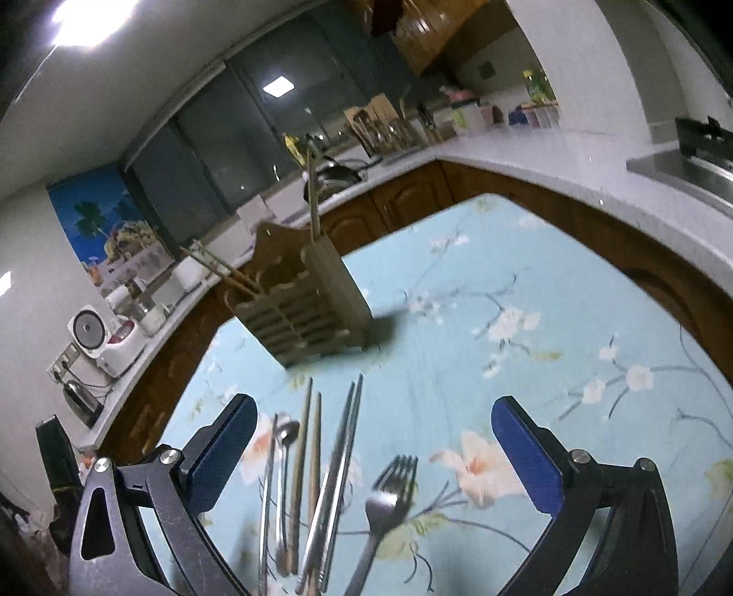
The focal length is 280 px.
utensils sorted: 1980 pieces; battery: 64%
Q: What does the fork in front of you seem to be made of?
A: It seems to be made of metal.
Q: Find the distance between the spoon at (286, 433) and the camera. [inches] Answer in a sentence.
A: The camera is separated from the spoon at (286, 433) by 10.7 inches.
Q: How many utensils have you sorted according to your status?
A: 1980 pieces
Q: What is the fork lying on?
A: The floral tablecloth
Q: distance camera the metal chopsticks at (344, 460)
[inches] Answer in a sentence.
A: The metal chopsticks at (344, 460) has a depth from the camera of 8.5 inches.
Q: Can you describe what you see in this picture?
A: I see a kitchen with a table covered in a light blue floral cloth, holding a fork, a spoon, several chopsticks and a brown slatted holder, with counters and cabinets behind it.
